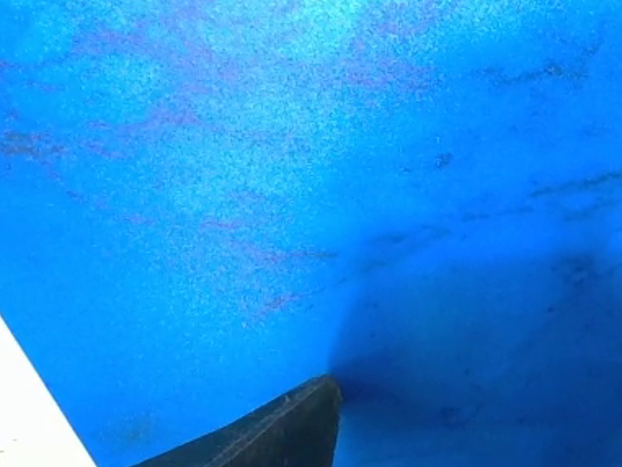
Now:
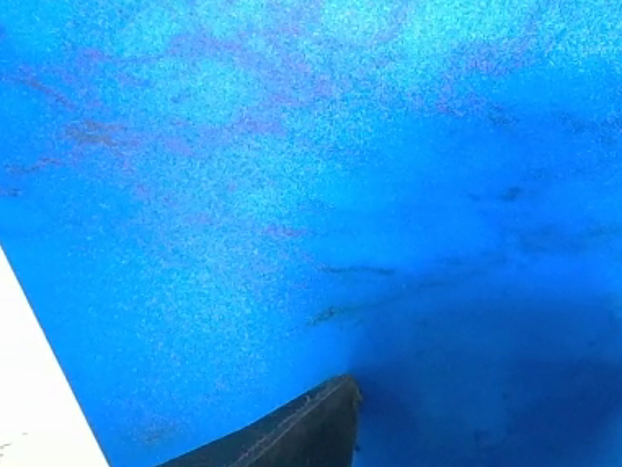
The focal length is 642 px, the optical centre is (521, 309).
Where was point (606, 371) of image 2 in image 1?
[570, 337]
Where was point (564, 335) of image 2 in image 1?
[520, 303]
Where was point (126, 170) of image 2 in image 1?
[57, 177]
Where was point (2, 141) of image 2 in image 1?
out of view
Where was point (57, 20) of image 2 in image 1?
out of view
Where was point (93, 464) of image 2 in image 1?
[84, 464]
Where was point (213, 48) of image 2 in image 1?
[115, 42]
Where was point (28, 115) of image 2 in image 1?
out of view
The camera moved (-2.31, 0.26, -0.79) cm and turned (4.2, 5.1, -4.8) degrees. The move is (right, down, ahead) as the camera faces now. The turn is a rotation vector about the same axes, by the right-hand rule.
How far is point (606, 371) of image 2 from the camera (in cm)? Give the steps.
In image 1: (570, 337)
Lens distortion: small
Without the rotation = (570, 337) rotated by (-4.2, -5.1, 4.8) degrees = (508, 386)
Shift in x = 508 - 606 = -98 px
Pixels from centre = 508 - 521 = -13 px
Depth = (focal length * move right - pixels from centre * move ahead) / shift = (642 * (-2.31) - (-13) * (-0.79)) / (-98) = (-1483.02 - 10.27) / (-98) = -1493.29 / (-98) = 15.2 cm
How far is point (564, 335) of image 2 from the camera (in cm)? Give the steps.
In image 1: (520, 303)
Lens distortion: small
Without the rotation = (520, 303) rotated by (-4.2, -5.1, 4.8) degrees = (461, 348)
Shift in x = 461 - 564 = -103 px
Pixels from centre = 461 - 521 = -60 px
Depth = (focal length * move right - pixels from centre * move ahead) / shift = (642 * (-2.31) - (-60) * (-0.79)) / (-103) = (-1483.02 - 47.4) / (-103) = -1530.42 / (-103) = 14.9 cm
